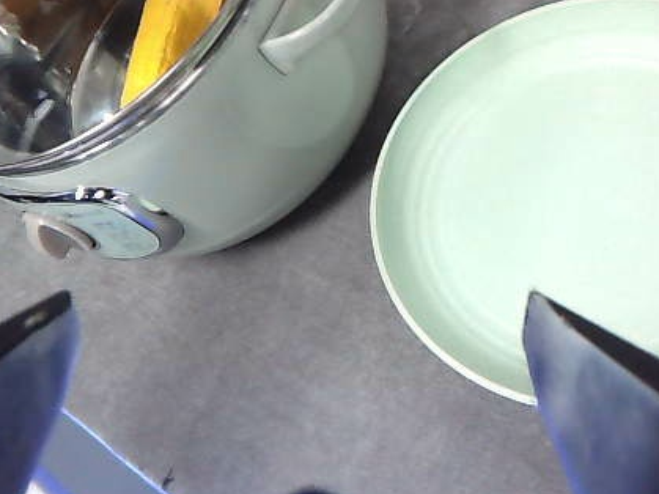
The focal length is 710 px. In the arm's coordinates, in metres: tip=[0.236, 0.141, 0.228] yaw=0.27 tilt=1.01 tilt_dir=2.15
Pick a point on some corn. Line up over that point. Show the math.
Corn: at (176, 18)
Spot straight below the gripper: (516, 490)
Gap right in the image ≈ -0.138 m
Gap up in the image ≈ 0.244 m
Image right, in the arm's axes = (cos(yaw), sin(yaw)) = (cos(0.27), sin(0.27)) = (0.964, 0.267)
Image up, in the arm's axes = (-sin(yaw), cos(yaw)) = (-0.267, 0.964)
Move = gap right × image right + gap up × image up = -0.138 × (0.964, 0.267) + 0.244 × (-0.267, 0.964) = (-0.198, 0.198) m
New position = tip + move = (0.236, 0.141) + (-0.198, 0.198) = (0.038, 0.339) m
Distance to move = √((-0.198)² + 0.198²) = 0.280 m
Lined up before the move (within 0.02 m)? 0.280 ≥ 0.02, so no
